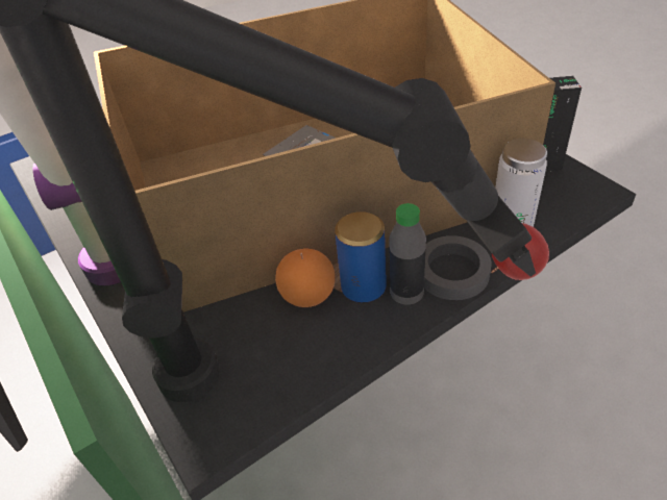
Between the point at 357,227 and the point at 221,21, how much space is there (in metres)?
0.387

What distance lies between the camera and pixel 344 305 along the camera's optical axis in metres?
0.843

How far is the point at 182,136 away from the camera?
1.120 meters

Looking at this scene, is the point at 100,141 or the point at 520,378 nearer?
the point at 100,141

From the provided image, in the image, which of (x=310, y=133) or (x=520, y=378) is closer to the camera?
(x=310, y=133)

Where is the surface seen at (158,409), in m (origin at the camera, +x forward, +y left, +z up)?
(0.751, 0.217, -0.200)

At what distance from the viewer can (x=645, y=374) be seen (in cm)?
162.0

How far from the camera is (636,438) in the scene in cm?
149.3

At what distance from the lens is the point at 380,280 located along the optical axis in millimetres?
822

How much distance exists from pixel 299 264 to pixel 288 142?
369 millimetres

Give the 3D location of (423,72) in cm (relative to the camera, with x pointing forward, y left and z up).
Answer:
(120.2, -18.6, 36.6)

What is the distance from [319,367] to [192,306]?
215 millimetres

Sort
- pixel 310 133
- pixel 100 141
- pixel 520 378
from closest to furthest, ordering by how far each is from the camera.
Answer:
pixel 100 141 < pixel 310 133 < pixel 520 378

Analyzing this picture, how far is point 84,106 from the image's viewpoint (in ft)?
1.587

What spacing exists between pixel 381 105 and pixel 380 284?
40.7 centimetres

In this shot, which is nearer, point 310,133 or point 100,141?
point 100,141

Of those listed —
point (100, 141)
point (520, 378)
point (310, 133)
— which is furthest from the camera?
point (520, 378)

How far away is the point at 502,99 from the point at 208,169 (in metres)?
0.550

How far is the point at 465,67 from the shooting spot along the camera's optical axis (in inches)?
40.81

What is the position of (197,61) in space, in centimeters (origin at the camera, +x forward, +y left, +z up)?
(43.6, 9.9, 13.7)

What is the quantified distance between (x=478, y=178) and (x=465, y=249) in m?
0.356

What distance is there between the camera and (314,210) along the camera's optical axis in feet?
2.681

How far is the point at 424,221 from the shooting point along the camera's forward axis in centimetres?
90.8
